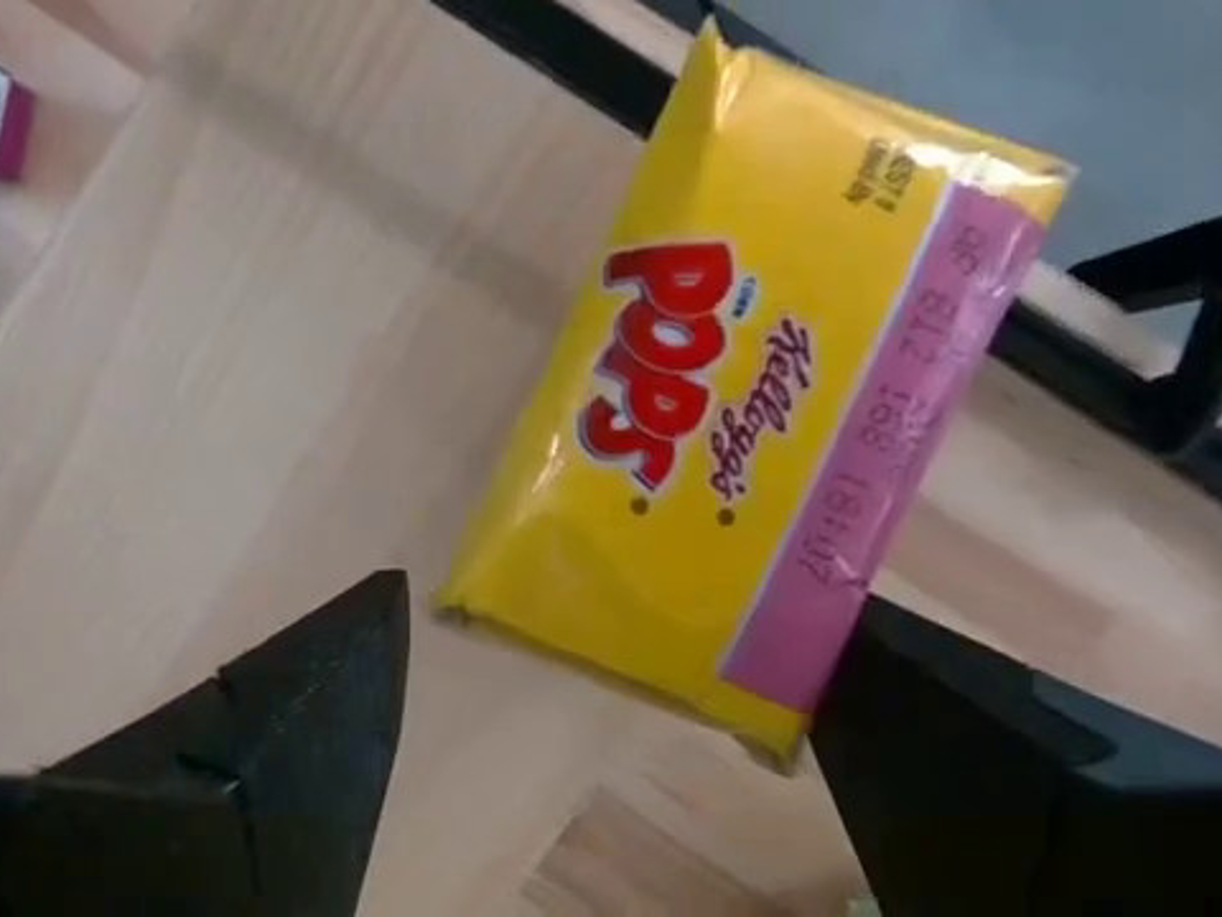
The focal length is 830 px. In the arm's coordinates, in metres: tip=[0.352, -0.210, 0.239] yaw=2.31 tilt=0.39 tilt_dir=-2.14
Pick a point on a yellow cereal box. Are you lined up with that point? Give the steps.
Yellow cereal box: at (826, 240)
Where the gripper would land: (604, 600)
Gap right in the picture ≈ 0.021 m
Gap up in the picture ≈ 0.039 m
Picture right, in the arm's axes = (cos(yaw), sin(yaw)) = (cos(2.31), sin(2.31)) = (-0.674, 0.739)
Picture up, in the arm's axes = (-sin(yaw), cos(yaw)) = (-0.739, -0.674)
Move = gap right * picture right + gap up * picture up = 0.021 * (-0.674, 0.739) + 0.039 * (-0.739, -0.674) = (-0.043, -0.011) m
New position = tip + move = (0.352, -0.210) + (-0.043, -0.011) = (0.309, -0.221) m
Length of the move = sqrt((-0.043)^2 + (-0.011)^2) = 0.044 m
Lined up (within 0.02 m)? 0.044 >= 0.02, so no
